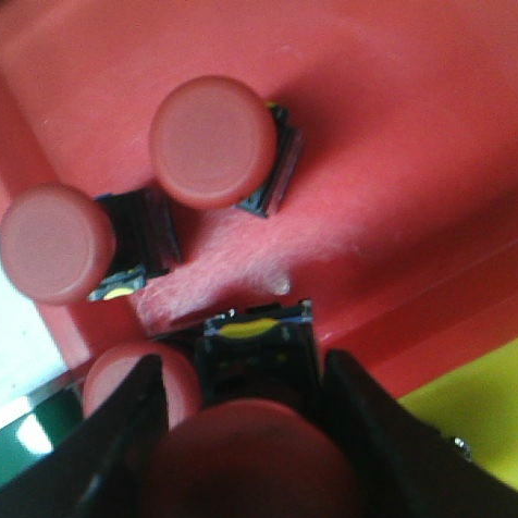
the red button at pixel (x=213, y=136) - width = 0.04 m
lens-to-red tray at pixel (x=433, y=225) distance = 0.22 m
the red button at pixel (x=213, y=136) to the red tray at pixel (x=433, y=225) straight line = 0.11 m
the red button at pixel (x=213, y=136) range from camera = 0.16 m
